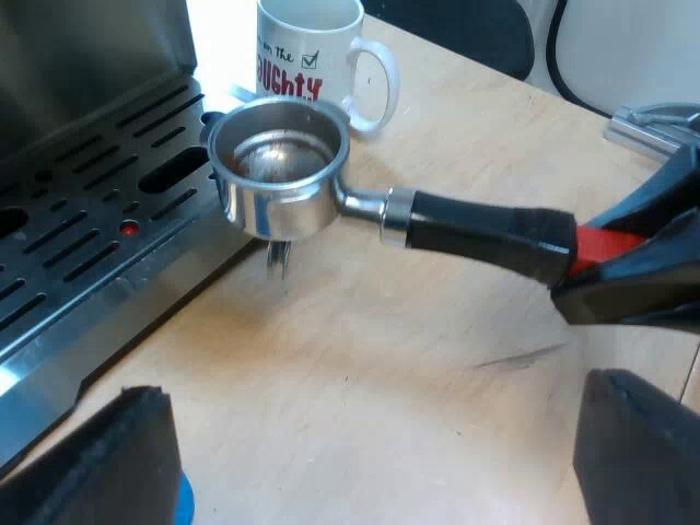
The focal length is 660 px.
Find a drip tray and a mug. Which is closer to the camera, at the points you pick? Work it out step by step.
Drip tray: pixel (115, 226), depth ≈ 37.7 cm
Mug: pixel (310, 41), depth ≈ 48.3 cm
Compare the depths: 37.7 < 48.3
Answer: drip tray
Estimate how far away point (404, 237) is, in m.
0.29
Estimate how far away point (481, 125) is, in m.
0.60
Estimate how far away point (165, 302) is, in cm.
37.9
